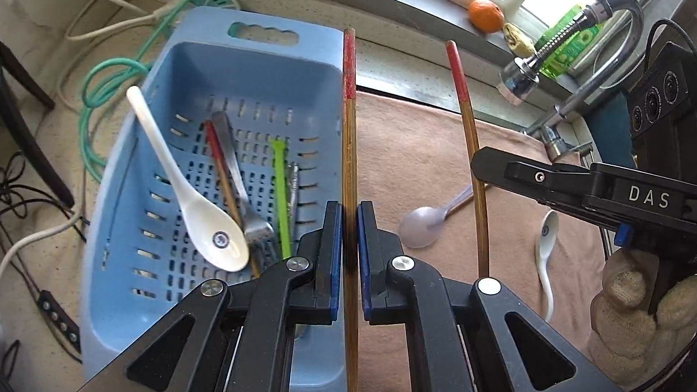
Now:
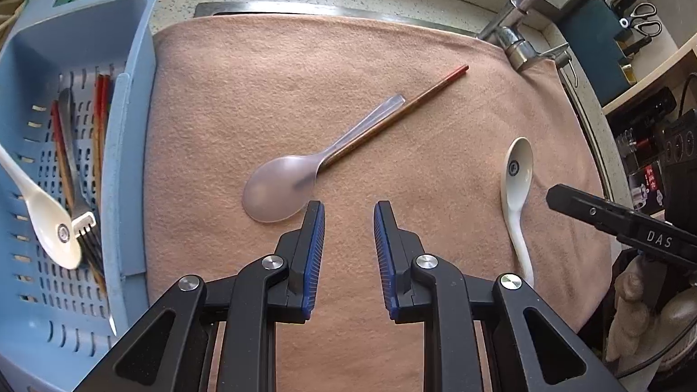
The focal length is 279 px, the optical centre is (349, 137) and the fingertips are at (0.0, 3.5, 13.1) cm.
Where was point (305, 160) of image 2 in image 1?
[436, 210]
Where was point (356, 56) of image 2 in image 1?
[458, 144]
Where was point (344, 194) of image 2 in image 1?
[454, 235]
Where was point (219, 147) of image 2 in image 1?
[385, 195]
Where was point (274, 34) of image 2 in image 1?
[410, 119]
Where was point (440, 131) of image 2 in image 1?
[504, 202]
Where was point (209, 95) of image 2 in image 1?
[375, 157]
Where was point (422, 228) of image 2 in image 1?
[491, 261]
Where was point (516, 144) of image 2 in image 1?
[549, 215]
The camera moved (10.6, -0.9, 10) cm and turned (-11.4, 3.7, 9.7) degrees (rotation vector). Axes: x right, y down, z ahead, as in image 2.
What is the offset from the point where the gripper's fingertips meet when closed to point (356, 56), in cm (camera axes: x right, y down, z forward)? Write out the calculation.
Match in image 1: (458, 144)
Lens distortion: too large to triangulate
Depth by eye: about 23.9 cm
Right of the camera: about 0.7 cm
Down from the camera: about -7.1 cm
Offset = (right, down, depth) - fingertips = (0.7, -7.1, 23.9) - (0.0, 3.5, 13.1) = (0.7, -10.6, 10.8) cm
Between the fingers? no
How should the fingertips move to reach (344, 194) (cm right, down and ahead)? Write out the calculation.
Match in image 1: (454, 235)
Lens distortion: too large to triangulate
Depth by eye: about 18.3 cm
Right of the camera = (x - centre x) * depth / focal length = (344 - 349) * 18.3 / 279 = -0.3 cm
Down from the camera = (y - centre y) * depth / focal length = (194 - 137) * 18.3 / 279 = 3.7 cm
Offset = (right, down, depth) - fingertips = (-0.3, 3.7, 18.3) - (0.0, 3.5, 13.1) = (-0.3, 0.2, 5.2) cm
Between the fingers? no
